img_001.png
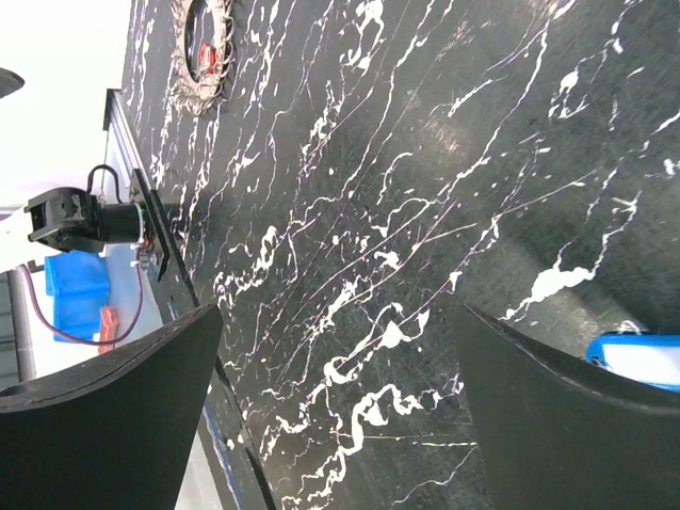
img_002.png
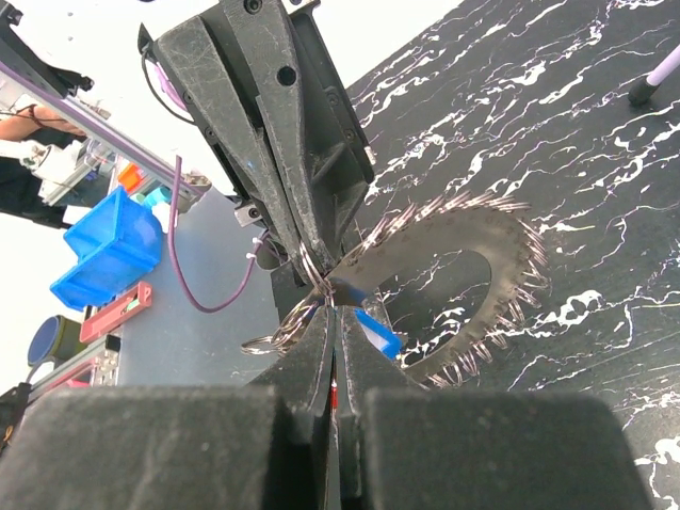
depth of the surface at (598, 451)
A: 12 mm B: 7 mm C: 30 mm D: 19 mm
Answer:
C
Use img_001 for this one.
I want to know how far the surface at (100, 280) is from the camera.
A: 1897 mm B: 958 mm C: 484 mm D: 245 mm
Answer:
B
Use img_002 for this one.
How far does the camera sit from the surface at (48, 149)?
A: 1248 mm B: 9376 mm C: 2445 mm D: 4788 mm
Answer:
A
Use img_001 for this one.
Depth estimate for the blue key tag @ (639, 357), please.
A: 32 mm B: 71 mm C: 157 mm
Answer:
C
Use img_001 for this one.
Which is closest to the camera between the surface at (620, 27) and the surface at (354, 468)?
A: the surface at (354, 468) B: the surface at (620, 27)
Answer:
B
